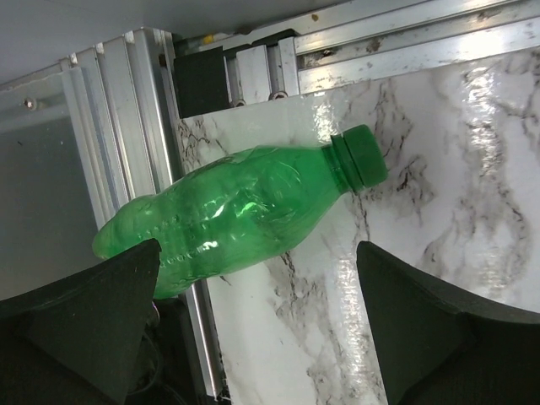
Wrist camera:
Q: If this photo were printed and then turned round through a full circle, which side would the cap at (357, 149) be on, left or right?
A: right
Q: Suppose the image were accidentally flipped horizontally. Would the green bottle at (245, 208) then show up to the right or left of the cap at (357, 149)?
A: right
